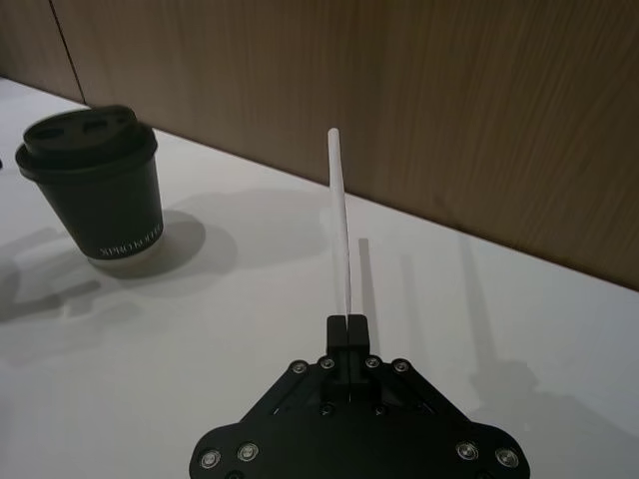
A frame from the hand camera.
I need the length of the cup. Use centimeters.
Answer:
11.8cm
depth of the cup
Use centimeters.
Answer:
24.9cm
